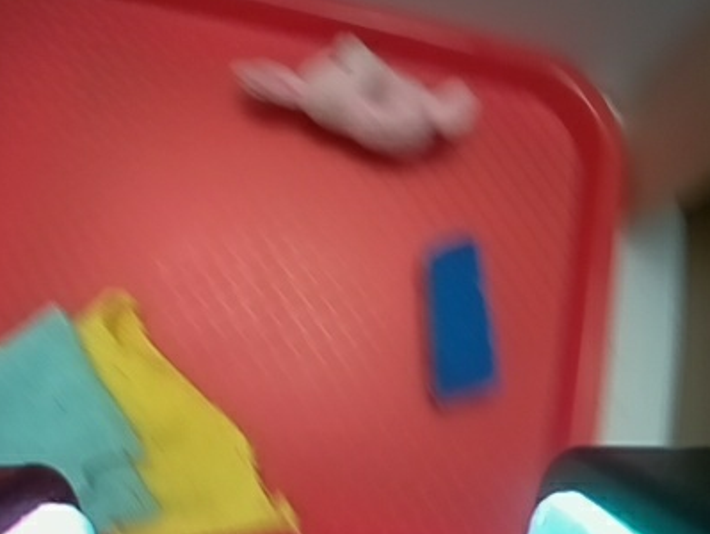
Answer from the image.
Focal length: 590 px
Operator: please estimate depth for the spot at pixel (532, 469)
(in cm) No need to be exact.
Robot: 28
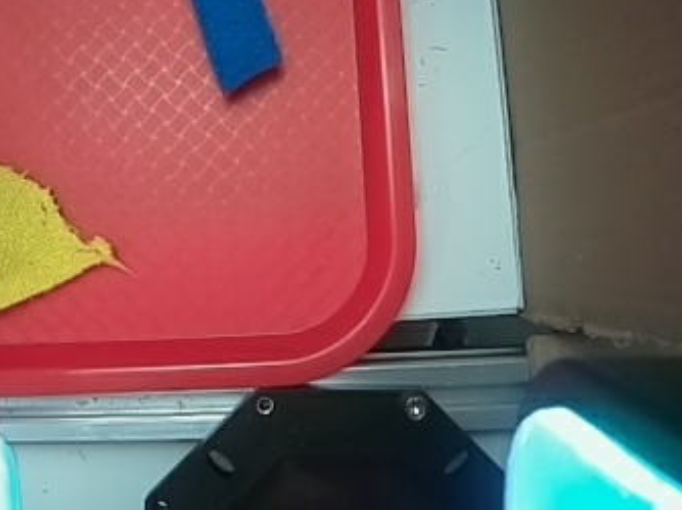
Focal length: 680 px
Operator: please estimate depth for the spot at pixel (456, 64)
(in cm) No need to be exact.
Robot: 31
